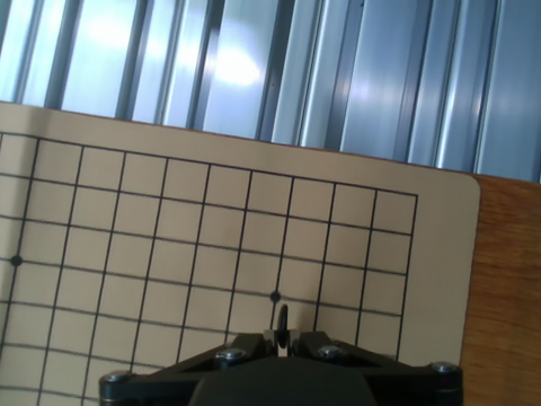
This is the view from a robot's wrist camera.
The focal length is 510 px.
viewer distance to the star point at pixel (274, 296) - 11.1 inches.
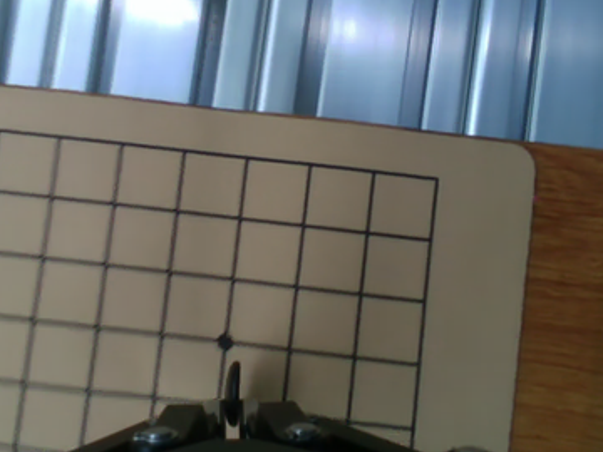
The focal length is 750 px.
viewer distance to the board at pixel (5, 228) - 10.8 inches.
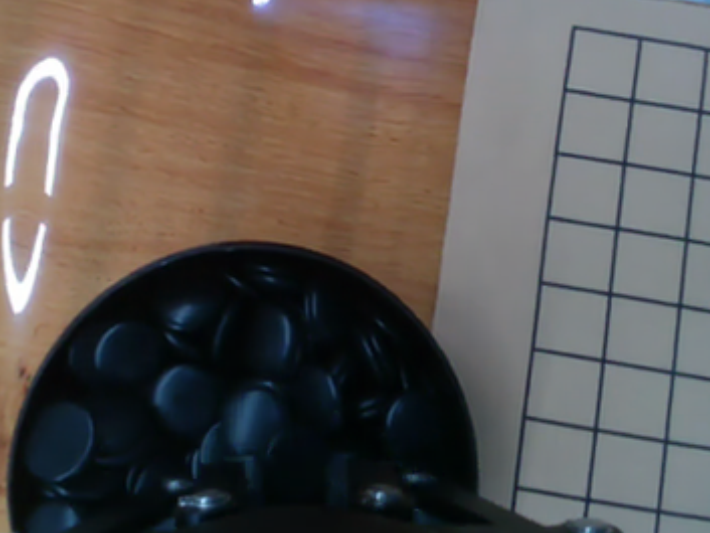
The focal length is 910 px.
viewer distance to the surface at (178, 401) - 10.2 inches.
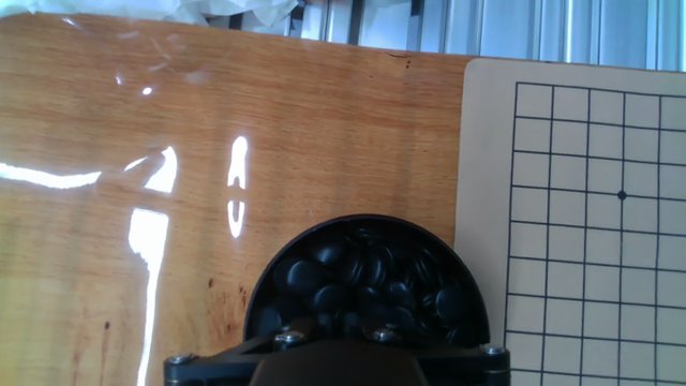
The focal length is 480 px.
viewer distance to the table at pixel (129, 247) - 11.9 inches.
